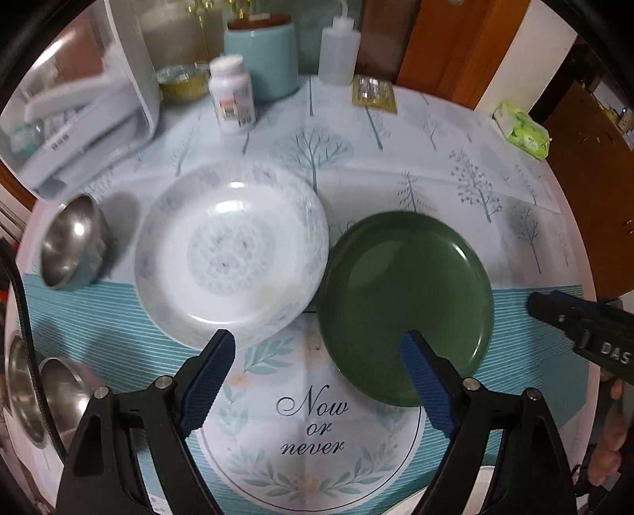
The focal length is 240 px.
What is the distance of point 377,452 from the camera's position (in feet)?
0.540

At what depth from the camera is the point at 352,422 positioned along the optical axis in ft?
0.571

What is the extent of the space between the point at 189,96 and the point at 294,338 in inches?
15.61

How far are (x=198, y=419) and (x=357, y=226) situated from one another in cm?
18.7

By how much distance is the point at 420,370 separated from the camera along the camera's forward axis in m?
0.087

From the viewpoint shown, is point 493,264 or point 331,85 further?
point 331,85

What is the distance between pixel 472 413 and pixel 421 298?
16.2 centimetres

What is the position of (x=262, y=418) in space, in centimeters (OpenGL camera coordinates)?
(-4.4, -12.3, -17.0)

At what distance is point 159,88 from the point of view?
0.256m

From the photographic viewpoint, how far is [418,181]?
0.262 meters

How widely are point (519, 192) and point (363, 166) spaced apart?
28.3 cm

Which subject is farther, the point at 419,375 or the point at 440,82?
the point at 440,82

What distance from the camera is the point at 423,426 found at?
0.174 metres

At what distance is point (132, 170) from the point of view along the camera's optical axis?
0.244 metres

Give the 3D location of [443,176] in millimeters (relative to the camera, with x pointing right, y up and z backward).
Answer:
(167, 121, -271)

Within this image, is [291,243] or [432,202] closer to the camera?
[291,243]

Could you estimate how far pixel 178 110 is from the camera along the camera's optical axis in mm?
289
